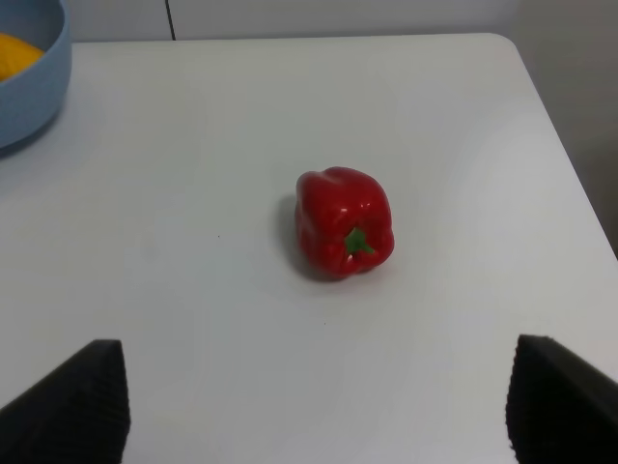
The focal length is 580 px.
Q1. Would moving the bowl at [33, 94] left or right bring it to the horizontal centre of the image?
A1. right

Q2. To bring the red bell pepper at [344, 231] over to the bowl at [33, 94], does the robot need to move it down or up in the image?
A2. up

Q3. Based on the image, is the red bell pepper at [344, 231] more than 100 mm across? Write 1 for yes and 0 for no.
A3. 0

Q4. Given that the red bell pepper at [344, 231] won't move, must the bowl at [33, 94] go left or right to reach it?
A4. right

